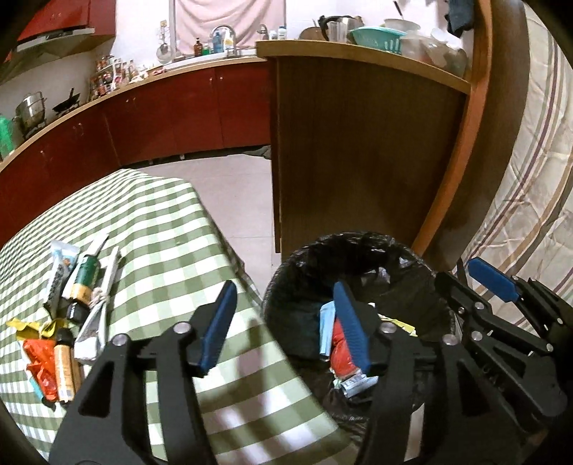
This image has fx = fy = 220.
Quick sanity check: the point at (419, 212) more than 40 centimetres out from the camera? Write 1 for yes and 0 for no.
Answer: 1
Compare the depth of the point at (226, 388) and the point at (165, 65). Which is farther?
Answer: point at (165, 65)
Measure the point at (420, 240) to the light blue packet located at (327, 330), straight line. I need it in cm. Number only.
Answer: 69.2
